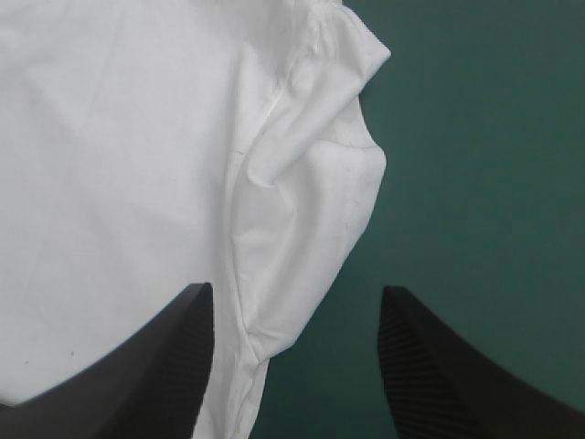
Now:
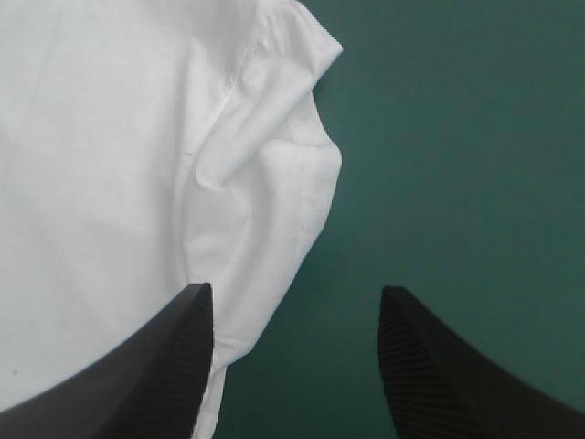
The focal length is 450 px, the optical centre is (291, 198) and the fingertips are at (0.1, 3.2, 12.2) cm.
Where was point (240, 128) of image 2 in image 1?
[289, 129]
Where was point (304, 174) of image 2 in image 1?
[349, 175]
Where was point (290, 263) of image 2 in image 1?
[333, 261]
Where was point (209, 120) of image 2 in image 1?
[260, 120]
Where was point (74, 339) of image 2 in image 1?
[126, 325]
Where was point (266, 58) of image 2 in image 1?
[315, 62]
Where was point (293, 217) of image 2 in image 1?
[338, 216]
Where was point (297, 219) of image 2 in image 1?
[341, 218]
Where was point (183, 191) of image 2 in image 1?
[233, 188]
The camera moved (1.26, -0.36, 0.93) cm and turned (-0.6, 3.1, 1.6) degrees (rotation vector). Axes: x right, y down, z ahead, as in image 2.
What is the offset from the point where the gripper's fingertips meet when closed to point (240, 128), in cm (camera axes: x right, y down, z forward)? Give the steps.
Same point in image 1: (289, 129)
Lens distortion: small
With the camera's turn undone = (289, 129) rotated by (0.6, -3.1, -1.6) degrees = (263, 124)
Shift in x = 263 − 240 = 23 px
Pixels from centre = 263 − 291 = -28 px
Depth = (focal length × move right − pixels from centre × move ahead) ÷ shift = (450 × 1.26 − (-28) × 0.93) ÷ 23 = (567 − (-26.04)) ÷ 23 = 593.04 ÷ 23 = 25.8 cm
Right of the camera = (x − centre x) × depth ÷ focal length = (240 − 291) × 25.8 ÷ 450 = -2.9 cm
Down from the camera = (y − centre y) × depth ÷ focal length = (128 − 198) × 25.8 ÷ 450 = -4.0 cm
From the fingertips = (right, down, depth) − fingertips = (-2.9, -4.0, 25.8) − (0.1, 3.2, 12.2) = (-3.0, -7.2, 13.6) cm
Between the fingers? no
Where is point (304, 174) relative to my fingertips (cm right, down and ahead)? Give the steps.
Same point in image 1: (349, 175)
Lens distortion: small
With the camera's turn undone = (349, 175) rotated by (0.6, -3.1, -1.6) degrees = (324, 169)
Shift in x = 324 − 304 = 20 px
Pixels from centre = 324 − 291 = 33 px
Depth = (focal length × move right − pixels from centre × move ahead) ÷ shift = (450 × 1.26 − 33 × 0.93) ÷ 20 = (567 − 30.69) ÷ 20 = 536.31 ÷ 20 = 26.8 cm
Right of the camera = (x − centre x) × depth ÷ focal length = (304 − 291) × 26.8 ÷ 450 = 0.8 cm
Down from the camera = (y − centre y) × depth ÷ focal length = (174 − 198) × 26.8 ÷ 450 = -1.4 cm
From the fingertips = (right, down, depth) − fingertips = (0.8, -1.4, 26.8) − (0.1, 3.2, 12.2) = (0.7, -4.6, 14.6) cm
Between the fingers? no
